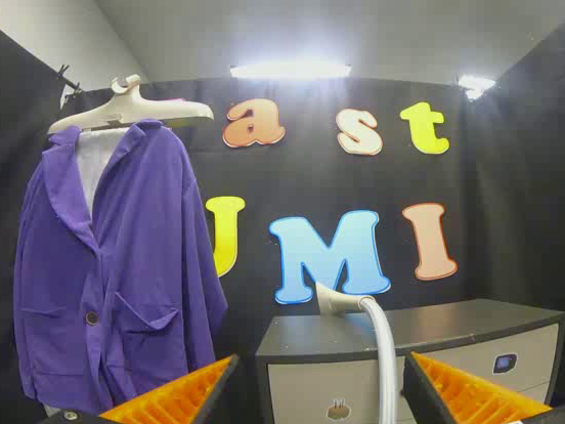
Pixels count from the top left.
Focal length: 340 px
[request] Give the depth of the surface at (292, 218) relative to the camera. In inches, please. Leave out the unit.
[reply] 41.9
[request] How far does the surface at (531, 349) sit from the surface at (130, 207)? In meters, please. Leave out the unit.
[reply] 0.695
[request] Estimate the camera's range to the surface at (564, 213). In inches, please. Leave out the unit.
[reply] 27.9
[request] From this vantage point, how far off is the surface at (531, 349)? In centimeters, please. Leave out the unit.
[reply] 37.8
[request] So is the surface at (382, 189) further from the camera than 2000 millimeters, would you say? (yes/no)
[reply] No
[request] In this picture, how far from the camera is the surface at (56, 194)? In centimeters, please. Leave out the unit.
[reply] 49.1
